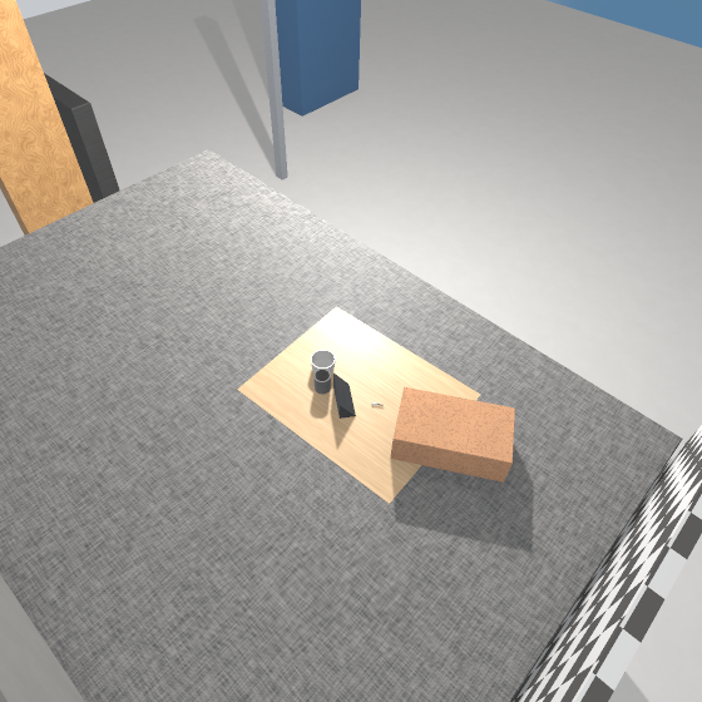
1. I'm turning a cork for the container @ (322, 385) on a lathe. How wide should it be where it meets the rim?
1 in.
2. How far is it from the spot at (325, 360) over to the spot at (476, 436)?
13 in.
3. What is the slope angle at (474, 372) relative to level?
0 deg.
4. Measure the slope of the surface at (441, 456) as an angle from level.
90 deg.
